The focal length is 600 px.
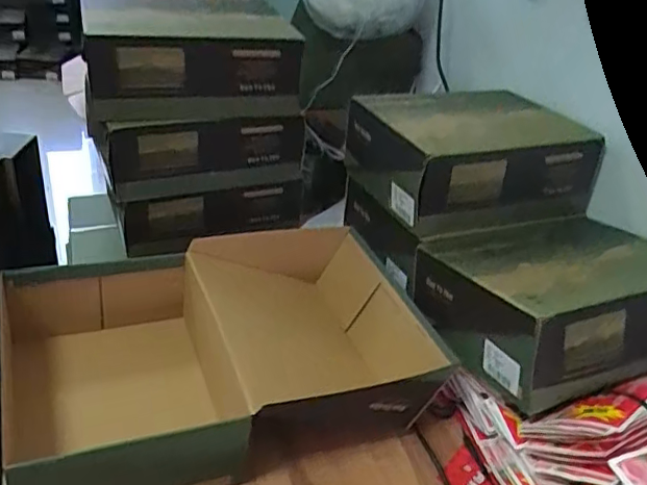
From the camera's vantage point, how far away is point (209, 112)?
3.062ft

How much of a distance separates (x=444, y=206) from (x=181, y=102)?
1.402ft

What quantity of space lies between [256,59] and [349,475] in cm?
61.3

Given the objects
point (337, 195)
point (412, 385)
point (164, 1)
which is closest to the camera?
point (412, 385)

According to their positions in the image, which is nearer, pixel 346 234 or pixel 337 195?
pixel 346 234

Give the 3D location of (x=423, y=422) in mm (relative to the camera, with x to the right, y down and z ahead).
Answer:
(142, 256, 856)

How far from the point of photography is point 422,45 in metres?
1.424

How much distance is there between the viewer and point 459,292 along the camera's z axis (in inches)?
35.24

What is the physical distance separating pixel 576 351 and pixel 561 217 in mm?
326

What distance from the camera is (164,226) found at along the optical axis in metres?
1.041

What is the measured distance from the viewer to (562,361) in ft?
2.274

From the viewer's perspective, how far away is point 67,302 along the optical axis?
895 millimetres

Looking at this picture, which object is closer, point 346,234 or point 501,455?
point 501,455

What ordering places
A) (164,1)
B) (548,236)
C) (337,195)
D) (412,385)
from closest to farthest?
(412,385)
(548,236)
(164,1)
(337,195)

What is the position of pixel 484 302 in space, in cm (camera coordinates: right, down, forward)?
(24.0, 8.9, 89.3)

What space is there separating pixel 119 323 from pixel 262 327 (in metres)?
0.224

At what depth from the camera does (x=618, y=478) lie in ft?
2.015

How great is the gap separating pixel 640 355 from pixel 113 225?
1.071 m

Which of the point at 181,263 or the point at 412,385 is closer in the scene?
the point at 412,385

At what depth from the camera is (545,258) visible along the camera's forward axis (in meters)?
0.826

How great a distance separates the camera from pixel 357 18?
123.7cm

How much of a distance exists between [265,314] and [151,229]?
262 mm

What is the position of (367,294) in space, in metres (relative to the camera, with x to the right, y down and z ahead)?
(0.070, 0.083, 0.965)
